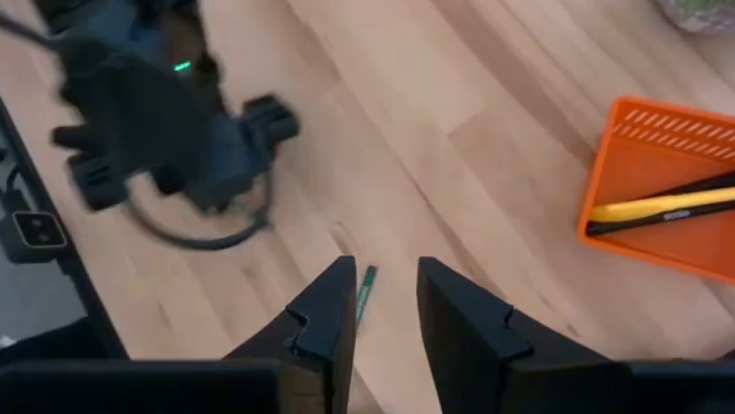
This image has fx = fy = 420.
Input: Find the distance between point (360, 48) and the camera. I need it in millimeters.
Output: approx. 401 millimeters
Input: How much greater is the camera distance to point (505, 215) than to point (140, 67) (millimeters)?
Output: approx. 172 millimeters
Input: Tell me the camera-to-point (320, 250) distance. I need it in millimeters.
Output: approx. 387 millimeters
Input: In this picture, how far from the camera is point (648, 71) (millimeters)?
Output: approx. 361 millimeters
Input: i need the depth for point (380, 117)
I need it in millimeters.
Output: approx. 391 millimeters
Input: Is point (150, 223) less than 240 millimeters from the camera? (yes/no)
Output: no
